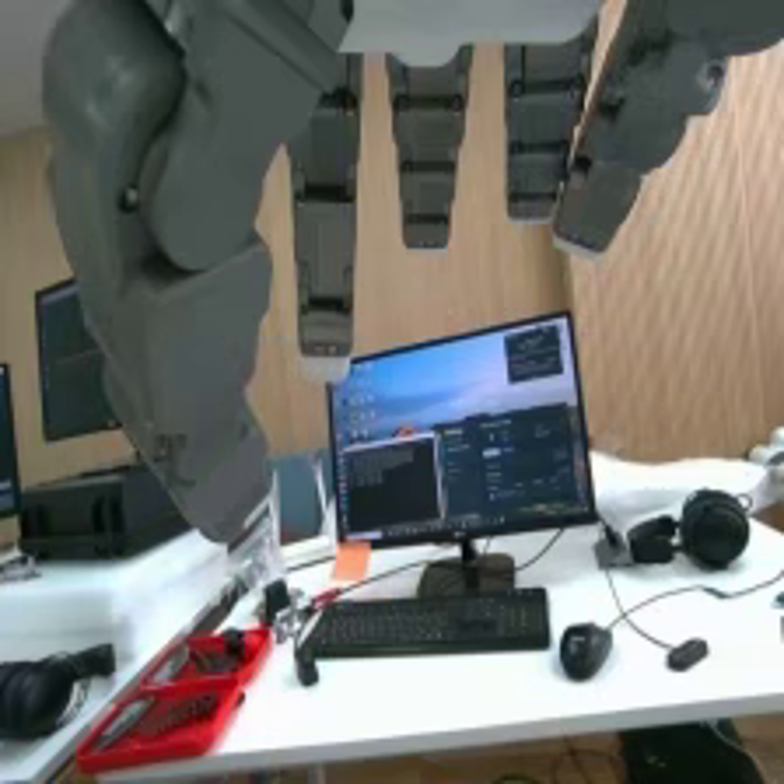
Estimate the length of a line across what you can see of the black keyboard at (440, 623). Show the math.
Real size: about 43.7 cm
Opposite edges: (312, 630), (546, 618)
Apparent size = sqrt((546 - 312)^2 + (630 - 618)^2) = 234 px
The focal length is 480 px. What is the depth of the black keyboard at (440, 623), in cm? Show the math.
Depth = focal length * real size / apparent size = 480 * 43.7 / 234 = 89.6 cm
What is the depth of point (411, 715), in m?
0.675
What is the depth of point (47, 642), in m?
0.995
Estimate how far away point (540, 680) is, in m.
0.694
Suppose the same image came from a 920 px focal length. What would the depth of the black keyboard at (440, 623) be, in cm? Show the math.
Depth = focal length * real size / apparent size = 920 * 43.7 / 234 = 171.8 cm
